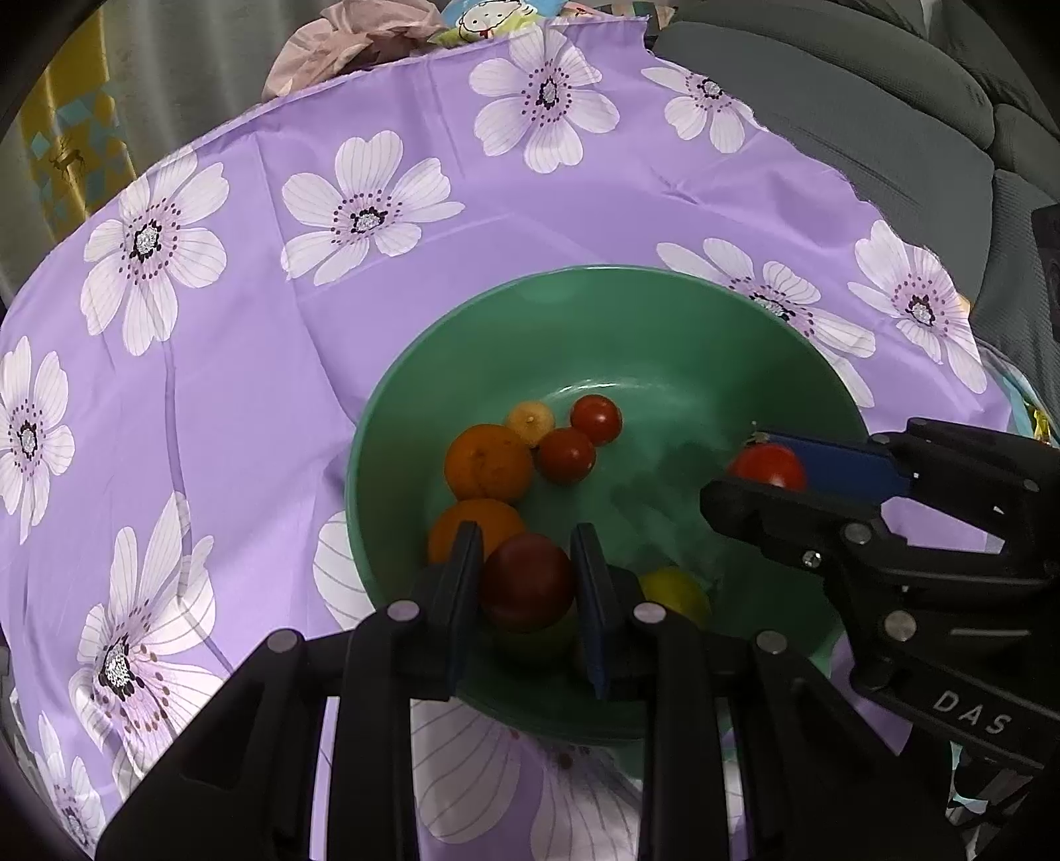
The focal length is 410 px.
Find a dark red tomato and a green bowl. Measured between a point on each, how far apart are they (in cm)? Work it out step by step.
Dark red tomato: at (594, 414), depth: about 21.0 cm
Green bowl: at (693, 363), depth: about 21.4 cm
Difference in the image plane: about 6.5 cm
Depth difference = 21.4 - 21.0 = 0.4 cm
Distance = sqrt(difference in the image plane^2 + depth difference^2) = sqrt(6.5^2 + 0.4^2) = 6.5 cm
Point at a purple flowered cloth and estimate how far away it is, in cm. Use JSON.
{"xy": [197, 351], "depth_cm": 31.9}
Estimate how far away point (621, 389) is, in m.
0.234
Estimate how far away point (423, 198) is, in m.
0.466
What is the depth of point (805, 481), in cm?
10.4
